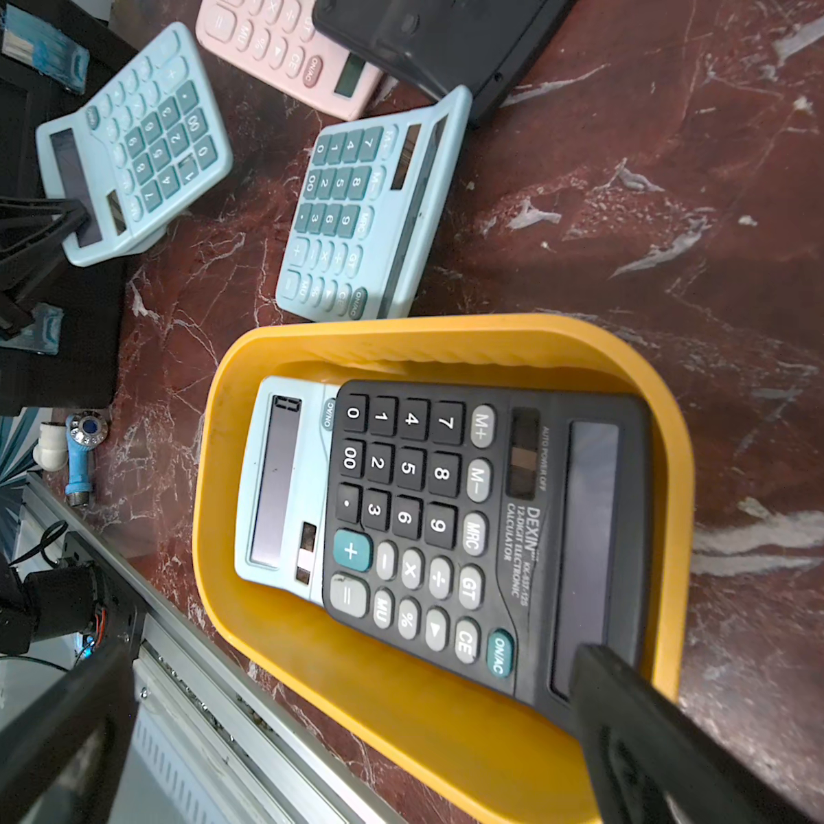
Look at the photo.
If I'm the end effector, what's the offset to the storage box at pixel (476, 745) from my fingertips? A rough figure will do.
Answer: Right by 49mm, down by 103mm, forward by 44mm
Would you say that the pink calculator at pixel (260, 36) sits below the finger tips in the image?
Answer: No
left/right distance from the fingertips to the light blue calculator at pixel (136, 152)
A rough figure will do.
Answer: Left by 159mm
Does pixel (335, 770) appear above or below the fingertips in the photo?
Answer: Below
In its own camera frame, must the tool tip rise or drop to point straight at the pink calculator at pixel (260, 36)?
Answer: Up
